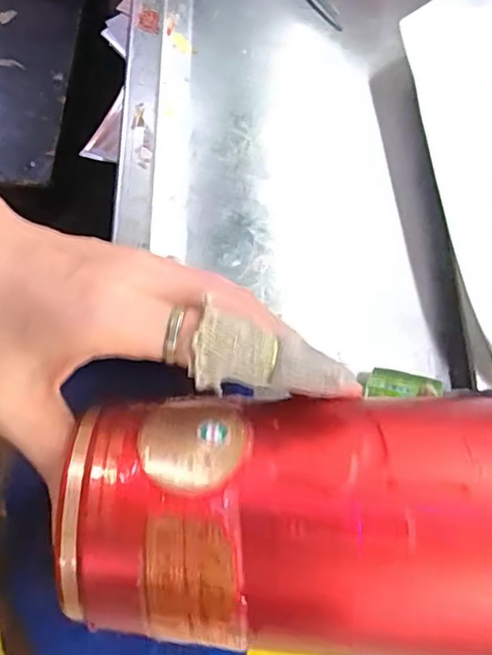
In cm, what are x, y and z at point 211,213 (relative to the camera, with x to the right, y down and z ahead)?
(-2.3, -7.4, 35.1)

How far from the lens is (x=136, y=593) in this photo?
0.21 meters

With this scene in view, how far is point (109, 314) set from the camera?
20.0 cm

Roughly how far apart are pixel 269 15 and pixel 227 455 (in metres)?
0.33

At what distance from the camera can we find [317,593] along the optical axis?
20.9cm

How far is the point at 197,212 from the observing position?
1.144 feet

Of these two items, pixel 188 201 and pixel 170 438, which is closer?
pixel 170 438

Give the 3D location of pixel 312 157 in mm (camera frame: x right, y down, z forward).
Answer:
(45, -120, 384)

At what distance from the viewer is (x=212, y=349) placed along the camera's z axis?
20.0 cm

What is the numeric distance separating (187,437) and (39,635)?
119 millimetres

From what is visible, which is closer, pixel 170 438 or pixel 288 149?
pixel 170 438

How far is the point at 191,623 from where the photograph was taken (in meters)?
0.21

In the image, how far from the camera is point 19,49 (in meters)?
0.76

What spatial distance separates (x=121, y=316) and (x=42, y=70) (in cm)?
71.8

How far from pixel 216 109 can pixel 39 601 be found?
289mm

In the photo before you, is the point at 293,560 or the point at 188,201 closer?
the point at 293,560

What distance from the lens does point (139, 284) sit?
0.21 m

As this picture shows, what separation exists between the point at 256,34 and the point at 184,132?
0.338 feet

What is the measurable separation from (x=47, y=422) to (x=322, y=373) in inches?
4.08

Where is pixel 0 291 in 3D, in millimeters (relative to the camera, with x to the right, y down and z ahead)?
(-96, -14, 212)

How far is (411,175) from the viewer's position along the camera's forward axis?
1.248ft
